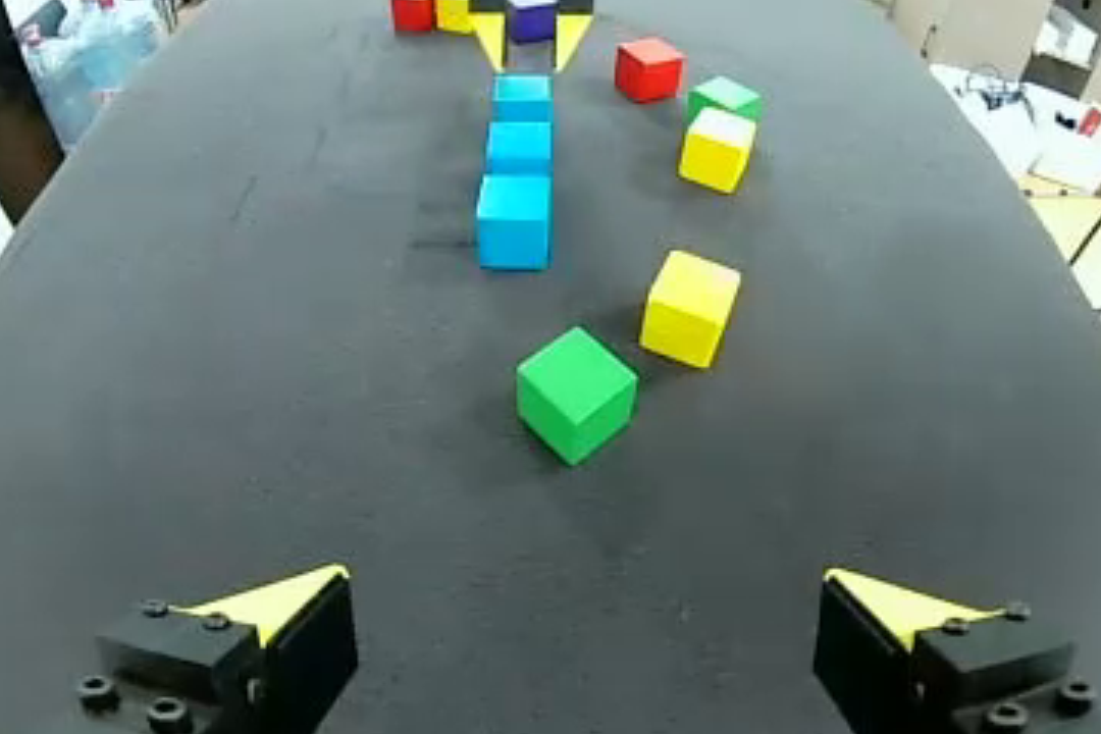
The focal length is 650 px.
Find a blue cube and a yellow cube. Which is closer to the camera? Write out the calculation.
Blue cube: at (515, 206), depth ≈ 27.2 cm
Yellow cube: at (692, 298), depth ≈ 24.6 cm
Comparison: 24.6 < 27.2
Answer: yellow cube
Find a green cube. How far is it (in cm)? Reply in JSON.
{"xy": [576, 389], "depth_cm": 21.7}
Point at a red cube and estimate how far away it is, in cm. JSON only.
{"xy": [646, 62], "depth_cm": 36.3}
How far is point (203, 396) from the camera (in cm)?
23.6
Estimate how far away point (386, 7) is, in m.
0.474
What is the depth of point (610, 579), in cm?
20.5
